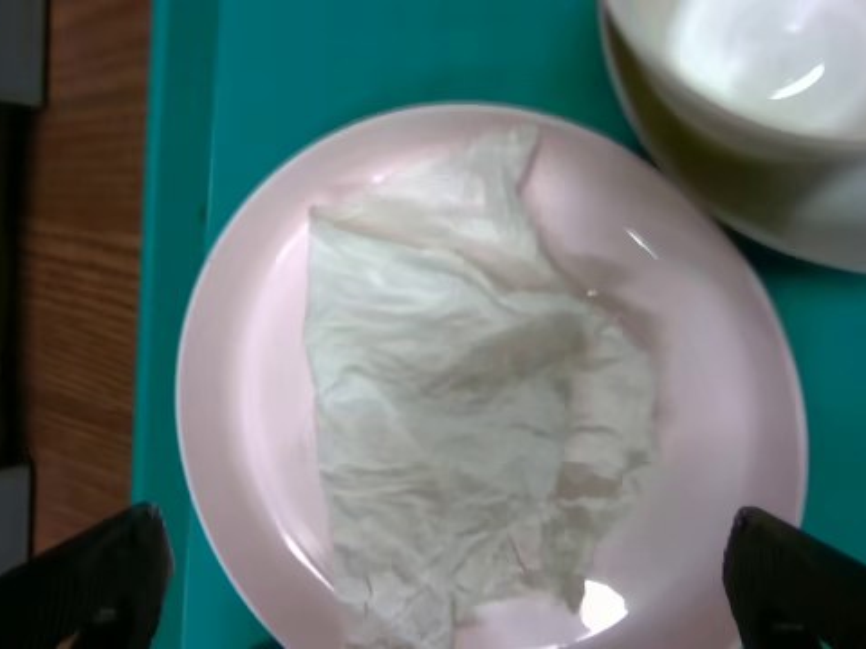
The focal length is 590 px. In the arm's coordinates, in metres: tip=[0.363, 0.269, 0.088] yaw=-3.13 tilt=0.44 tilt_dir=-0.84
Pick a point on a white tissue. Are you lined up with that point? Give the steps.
White tissue: pixel (482, 379)
Going straight down, the gripper lands at: (523, 419)
Offset right in the picture ≈ -0.012 m
Offset up in the picture ≈ 0.011 m
Picture right, in the arm's axes = (cos(yaw), sin(yaw)) = (cos(-3.13), sin(-3.13)) = (-1.000, -0.012)
Picture up, in the arm's axes = (-sin(yaw), cos(yaw)) = (0.012, -1.000)
Move = offset right * picture right + offset up * picture up = -0.012 * (-1.000, -0.012) + 0.011 * (0.012, -1.000) = (0.012, -0.011) m
New position = tip + move = (0.363, 0.269) + (0.012, -0.011) = (0.375, 0.258) m
Length of the move = sqrt(0.012^2 + (-0.011)^2) = 0.016 m
Lined up (within 0.02 m)? 0.016 < 0.02, so yes
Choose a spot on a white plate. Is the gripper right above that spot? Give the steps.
White plate: pixel (679, 282)
Going straight down, the gripper lands at: (523, 419)
Offset right in the picture ≈ 0.039 m
Offset up in the picture ≈ 0.040 m
Picture right, in the arm's axes = (cos(yaw), sin(yaw)) = (cos(-3.13), sin(-3.13)) = (-1.000, -0.012)
Picture up, in the arm's axes = (-sin(yaw), cos(yaw)) = (0.012, -1.000)
Move = offset right * picture right + offset up * picture up = 0.039 * (-1.000, -0.012) + 0.040 * (0.012, -1.000) = (-0.039, -0.040) m
New position = tip + move = (0.363, 0.269) + (-0.039, -0.040) = (0.324, 0.229) m
Length of the move = sqrt((-0.039)^2 + (-0.040)^2) = 0.056 m
Lined up (within 0.02 m)? 0.056 >= 0.02, so no
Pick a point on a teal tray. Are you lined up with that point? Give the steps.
Teal tray: pixel (275, 71)
Going straight down, the gripper lands at: (523, 419)
Offset right in the picture ≈ -0.091 m
Offset up in the picture ≈ 0.109 m
Picture right, in the arm's axes = (cos(yaw), sin(yaw)) = (cos(-3.13), sin(-3.13)) = (-1.000, -0.012)
Picture up, in the arm's axes = (-sin(yaw), cos(yaw)) = (0.012, -1.000)
Move = offset right * picture right + offset up * picture up = -0.091 * (-1.000, -0.012) + 0.109 * (0.012, -1.000) = (0.092, -0.108) m
New position = tip + move = (0.363, 0.269) + (0.092, -0.108) = (0.455, 0.161) m
Length of the move = sqrt(0.092^2 + (-0.108)^2) = 0.142 m
Lined up (within 0.02 m)? 0.142 >= 0.02, so no
